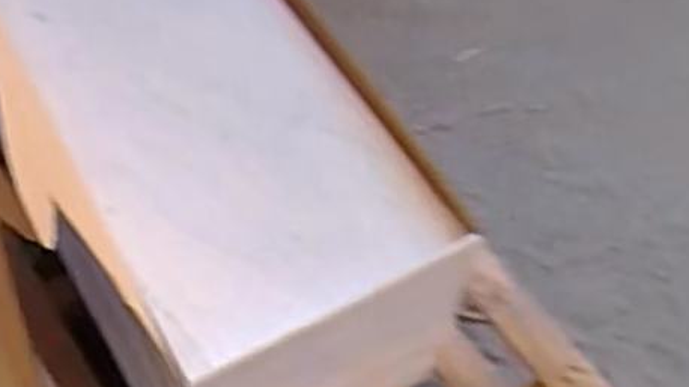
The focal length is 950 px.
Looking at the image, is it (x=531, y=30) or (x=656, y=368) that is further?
(x=531, y=30)

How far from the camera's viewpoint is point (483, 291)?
46.04 inches

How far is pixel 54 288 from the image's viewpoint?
117.9 cm

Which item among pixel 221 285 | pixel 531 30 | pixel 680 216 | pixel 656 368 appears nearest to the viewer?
pixel 221 285

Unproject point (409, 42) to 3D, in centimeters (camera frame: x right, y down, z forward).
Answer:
(10.6, -24.5, 155.6)

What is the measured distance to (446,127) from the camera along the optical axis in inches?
59.37

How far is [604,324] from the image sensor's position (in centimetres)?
133.6

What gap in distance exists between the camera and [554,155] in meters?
1.47

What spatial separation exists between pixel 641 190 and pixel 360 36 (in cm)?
50.9

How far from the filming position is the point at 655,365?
129.7 cm

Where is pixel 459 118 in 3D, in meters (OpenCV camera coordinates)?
(0.182, -0.119, 1.519)

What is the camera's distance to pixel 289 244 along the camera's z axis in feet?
2.95

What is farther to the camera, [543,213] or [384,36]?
[384,36]

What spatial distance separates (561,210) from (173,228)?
70.1 centimetres

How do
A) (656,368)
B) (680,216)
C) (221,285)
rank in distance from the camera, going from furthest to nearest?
(680,216) > (656,368) > (221,285)

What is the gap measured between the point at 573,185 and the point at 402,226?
2.040ft

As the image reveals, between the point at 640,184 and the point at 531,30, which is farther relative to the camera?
the point at 531,30

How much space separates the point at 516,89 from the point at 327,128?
614 mm

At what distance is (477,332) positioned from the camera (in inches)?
51.32

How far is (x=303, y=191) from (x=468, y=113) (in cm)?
64.4

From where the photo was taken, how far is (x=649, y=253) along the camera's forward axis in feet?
4.61

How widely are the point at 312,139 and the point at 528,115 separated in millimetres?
613

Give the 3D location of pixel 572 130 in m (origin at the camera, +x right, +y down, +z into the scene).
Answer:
(0.353, -0.098, 1.495)
